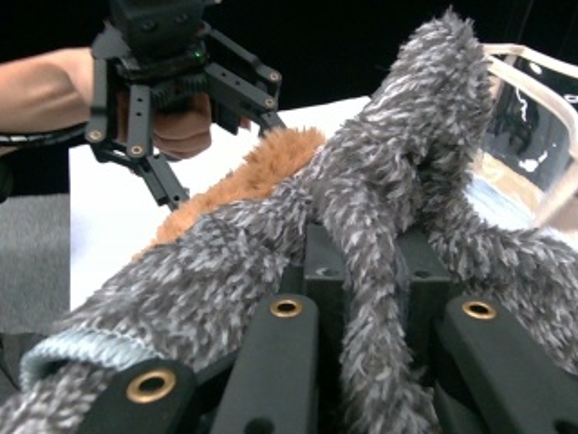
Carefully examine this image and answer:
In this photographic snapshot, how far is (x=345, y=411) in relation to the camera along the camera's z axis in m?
0.068

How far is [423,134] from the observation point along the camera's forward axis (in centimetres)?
9.0

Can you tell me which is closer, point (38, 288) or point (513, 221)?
point (513, 221)

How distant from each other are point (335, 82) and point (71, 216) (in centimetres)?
111.4

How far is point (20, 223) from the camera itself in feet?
4.955

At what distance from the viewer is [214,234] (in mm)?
91

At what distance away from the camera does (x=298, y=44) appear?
1.275 m

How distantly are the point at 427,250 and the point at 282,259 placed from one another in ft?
0.108

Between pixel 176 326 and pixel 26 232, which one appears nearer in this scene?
pixel 176 326

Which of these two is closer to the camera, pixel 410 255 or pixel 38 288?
pixel 410 255

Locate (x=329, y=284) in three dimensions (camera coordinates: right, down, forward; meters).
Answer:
(0.008, 0.013, 0.075)

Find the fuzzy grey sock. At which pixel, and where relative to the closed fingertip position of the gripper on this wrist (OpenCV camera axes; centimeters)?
[362,225], offset (-0.2, -0.5, -2.9)

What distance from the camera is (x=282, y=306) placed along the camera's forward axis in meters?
0.073

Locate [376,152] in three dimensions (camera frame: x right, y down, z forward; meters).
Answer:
(0.020, -0.015, 0.089)

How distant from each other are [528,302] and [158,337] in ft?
0.271

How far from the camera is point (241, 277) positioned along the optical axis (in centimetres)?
8.6

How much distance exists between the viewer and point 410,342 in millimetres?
76

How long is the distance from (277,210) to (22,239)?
1.636m
